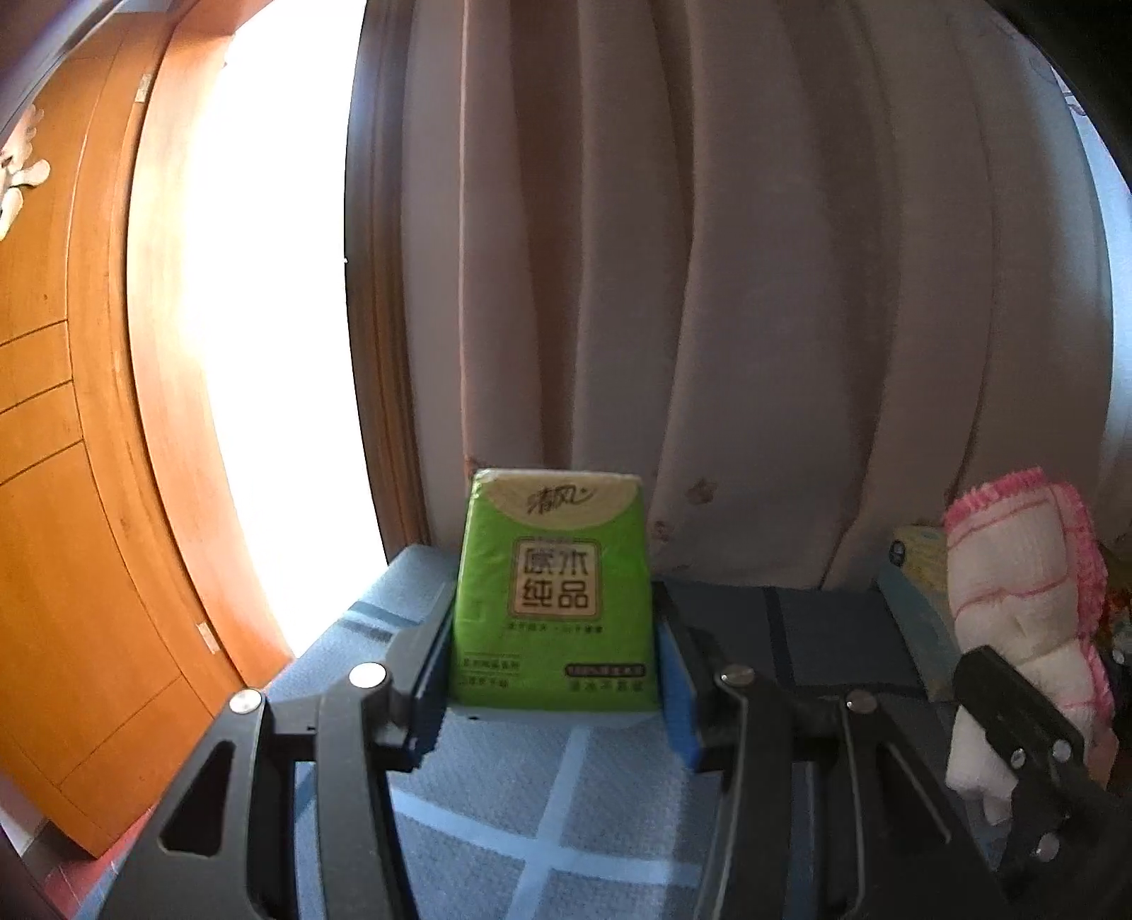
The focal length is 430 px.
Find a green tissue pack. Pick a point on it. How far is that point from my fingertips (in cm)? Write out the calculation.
Where the fingertips would meet: pixel (554, 597), depth ~ 13.1 cm
Green tissue pack: pixel (552, 627), depth ~ 9.7 cm
Forward = object depth - fingertip depth = 9.7 - 13.1 = -3.4 cm
Right of the fingertips ~ -0.1 cm
Down from the fingertips ~ -0.2 cm
Distance = sqrt(forward**2 + right**2 + down**2) = sqrt((-3.4)**2 + (-0.1)**2 + (-0.2)**2) = 3.4 cm
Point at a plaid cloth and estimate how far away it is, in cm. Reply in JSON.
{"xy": [532, 816], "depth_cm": 13.8}
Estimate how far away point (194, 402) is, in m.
0.724
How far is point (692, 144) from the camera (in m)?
0.157
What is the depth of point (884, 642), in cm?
20.3
